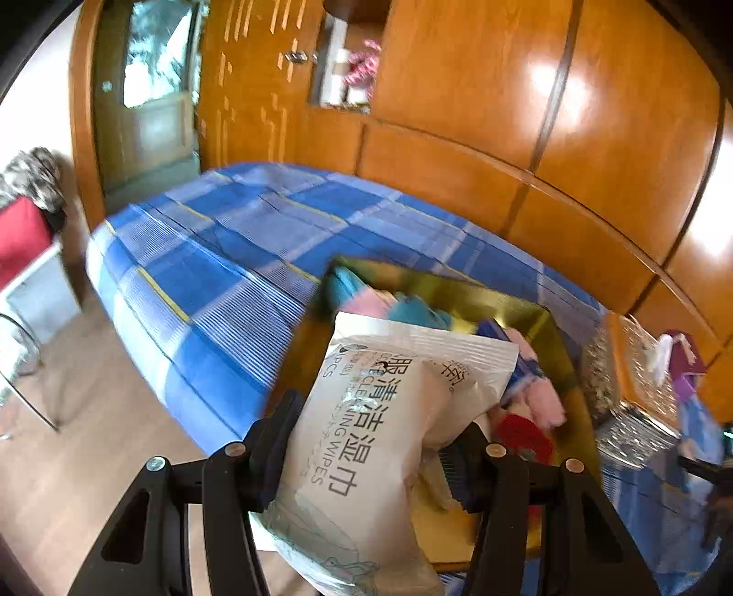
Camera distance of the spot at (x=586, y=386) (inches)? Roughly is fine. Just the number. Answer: 10
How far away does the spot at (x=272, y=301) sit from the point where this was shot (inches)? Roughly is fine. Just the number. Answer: 12
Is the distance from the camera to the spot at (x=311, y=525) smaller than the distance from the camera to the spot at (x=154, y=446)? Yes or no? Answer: Yes
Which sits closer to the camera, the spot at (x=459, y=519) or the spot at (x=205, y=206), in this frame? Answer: spot at (x=459, y=519)
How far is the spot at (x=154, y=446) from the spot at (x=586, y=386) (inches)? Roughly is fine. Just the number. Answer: 43
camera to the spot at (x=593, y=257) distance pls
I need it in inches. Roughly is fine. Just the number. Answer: 18
